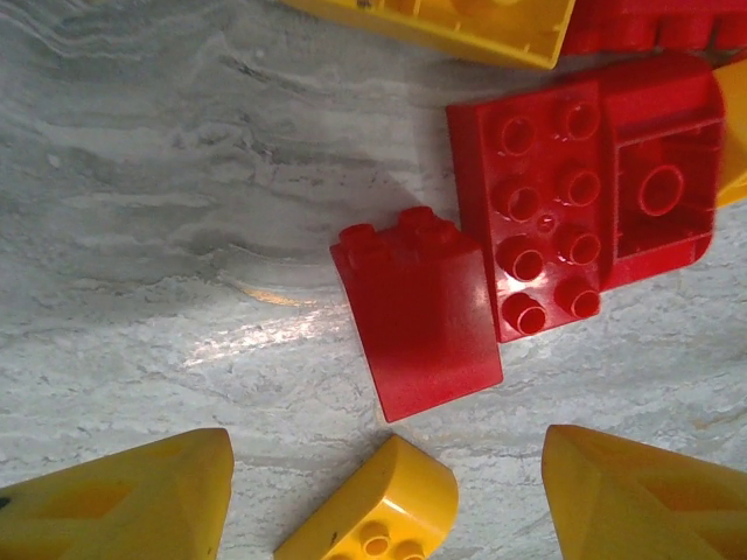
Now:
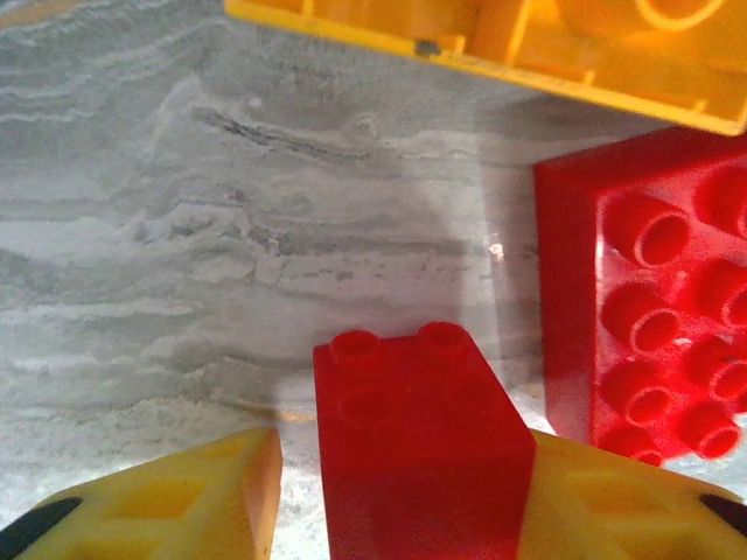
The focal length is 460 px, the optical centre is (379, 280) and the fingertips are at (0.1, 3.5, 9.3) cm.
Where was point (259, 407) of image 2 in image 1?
[253, 289]
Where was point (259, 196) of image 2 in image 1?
[259, 119]
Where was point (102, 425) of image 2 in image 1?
[134, 297]
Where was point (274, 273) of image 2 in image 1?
[268, 177]
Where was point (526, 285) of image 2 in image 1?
[448, 197]
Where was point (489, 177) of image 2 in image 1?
[416, 115]
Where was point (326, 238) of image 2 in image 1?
[304, 153]
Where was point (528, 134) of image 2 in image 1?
[440, 86]
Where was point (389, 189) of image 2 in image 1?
[348, 119]
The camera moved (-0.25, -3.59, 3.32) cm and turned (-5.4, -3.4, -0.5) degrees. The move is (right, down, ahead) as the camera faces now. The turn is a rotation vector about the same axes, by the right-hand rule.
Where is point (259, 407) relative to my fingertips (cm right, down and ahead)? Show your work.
Match in image 1: (253, 289)
Lens distortion: small
Corrected for the turn = (253, 289) rotated by (5.4, 3.4, 0.5) degrees = (282, 245)
Shift in y = 245 - 407 = -162 px
Pixels from centre = 245 - 280 = -35 px
Depth = (focal length × move down - pixels from centre × move ahead) / shift = (460 × (-3.59) - (-35) × 3.32) / (-162) = (-1651.4 - (-116.2)) / (-162) = -1535.2 / (-162) = 9.5 cm
Right of the camera = (x - centre x) × depth / focal length = (259 - 379) × 9.5 / 460 = -2.5 cm
Down from the camera = (y - centre y) × depth / focal length = (407 - 280) × 9.5 / 460 = 2.6 cm
Offset = (right, down, depth) - fingertips = (-2.5, 2.6, 9.5) - (0.1, 3.5, 9.3) = (-2.6, -0.9, 0.2) cm
Would closing now pinch that exact spot? maybe
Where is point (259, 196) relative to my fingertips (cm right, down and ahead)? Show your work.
Match in image 1: (259, 119)
Lens distortion: small
Corrected for the turn = (259, 119) rotated by (5.4, 3.4, 0.5) degrees = (285, 70)
Shift in y = 70 - 196 = -126 px
Pixels from centre = 70 - 280 = -210 px
Depth = (focal length × move down - pixels from centre × move ahead) / shift = (460 × (-3.59) - (-210) × 3.32) / (-126) = (-1651.4 - (-697.2)) / (-126) = -954.2 / (-126) = 7.6 cm
Right of the camera = (x - centre x) × depth / focal length = (259 - 379) × 7.6 / 460 = -2.0 cm
Down from the camera = (y - centre y) × depth / focal length = (196 - 280) × 7.6 / 460 = -1.4 cm
Offset = (right, down, depth) - fingertips = (-2.0, -1.4, 7.6) - (0.1, 3.5, 9.3) = (-2.1, -4.9, -1.7) cm
Would closing now pinch that exact spot? no
